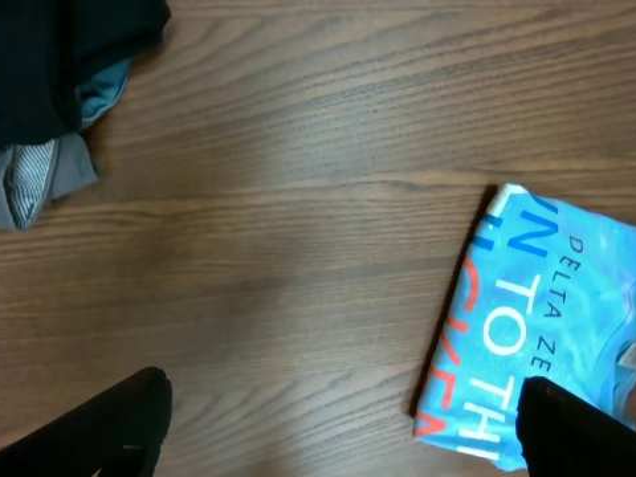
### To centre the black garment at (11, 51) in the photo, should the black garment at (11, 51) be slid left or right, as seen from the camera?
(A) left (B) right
(B)

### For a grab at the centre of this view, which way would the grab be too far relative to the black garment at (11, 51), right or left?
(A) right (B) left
(A)

